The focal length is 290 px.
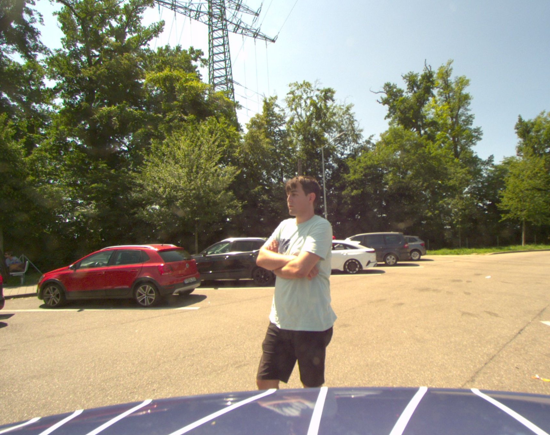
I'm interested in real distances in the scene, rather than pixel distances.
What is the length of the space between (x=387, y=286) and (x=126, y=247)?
741 inches

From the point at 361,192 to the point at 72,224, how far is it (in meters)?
21.3

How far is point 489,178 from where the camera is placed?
31.7 metres

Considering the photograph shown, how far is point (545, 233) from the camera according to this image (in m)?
31.1

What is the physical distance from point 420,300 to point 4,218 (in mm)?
16323

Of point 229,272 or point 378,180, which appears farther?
point 378,180

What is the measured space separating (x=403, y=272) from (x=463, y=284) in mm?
3492

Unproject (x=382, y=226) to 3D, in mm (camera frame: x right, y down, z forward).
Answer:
(9814, 812, 25023)

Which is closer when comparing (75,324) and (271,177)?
(75,324)

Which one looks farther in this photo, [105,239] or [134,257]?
[105,239]

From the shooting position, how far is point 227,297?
8.79 meters

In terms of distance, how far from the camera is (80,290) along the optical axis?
7801 millimetres

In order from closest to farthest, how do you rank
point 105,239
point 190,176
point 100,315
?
point 100,315 < point 190,176 < point 105,239

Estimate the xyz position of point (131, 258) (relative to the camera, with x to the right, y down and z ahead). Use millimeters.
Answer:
(-3285, 1009, 7657)

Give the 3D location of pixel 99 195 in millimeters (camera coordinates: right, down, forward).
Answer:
(-11073, -1342, 21741)

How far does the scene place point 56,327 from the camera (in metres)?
6.78

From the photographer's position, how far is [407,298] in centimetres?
705

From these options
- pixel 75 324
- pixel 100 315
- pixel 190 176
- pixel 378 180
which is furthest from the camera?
pixel 378 180

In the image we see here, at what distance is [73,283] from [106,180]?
56.6ft

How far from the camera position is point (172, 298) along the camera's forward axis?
7.33 m

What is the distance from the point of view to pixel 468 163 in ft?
102

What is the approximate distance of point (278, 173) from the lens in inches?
1234

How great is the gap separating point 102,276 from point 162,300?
1.56m
